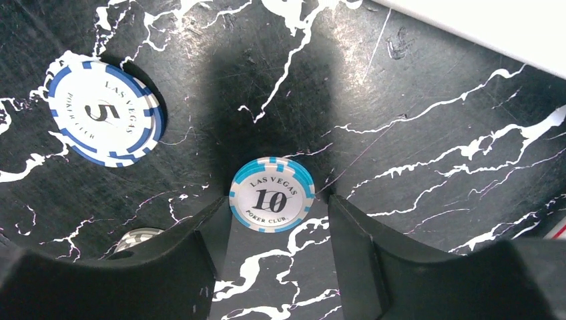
Q: point (x=356, y=267) further from lens than the black marbled desk at (x=434, y=133)
A: No.
Q: Roughly how far is the light-blue ten chip at (x=272, y=195) from the black marbled desk at (x=434, y=133) in the actual scene? [mm]
A: 83 millimetres.
Q: how far is it point (x=135, y=143) to point (x=261, y=211)
[mm]
A: 65 millimetres.
